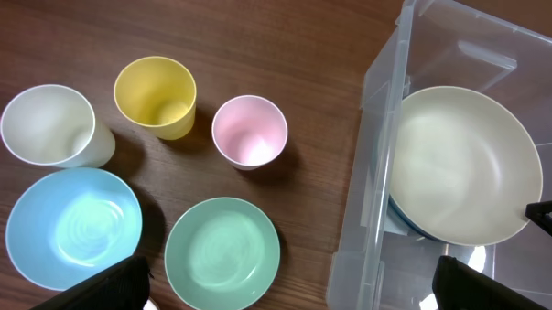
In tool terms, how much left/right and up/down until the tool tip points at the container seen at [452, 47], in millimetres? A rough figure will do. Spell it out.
Two hundred two millimetres right, forty-two millimetres up
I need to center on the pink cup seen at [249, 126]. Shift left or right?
Left
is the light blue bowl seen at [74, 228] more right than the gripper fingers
Nope
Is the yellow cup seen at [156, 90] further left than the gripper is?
Yep
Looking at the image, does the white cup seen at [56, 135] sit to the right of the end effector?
Nope
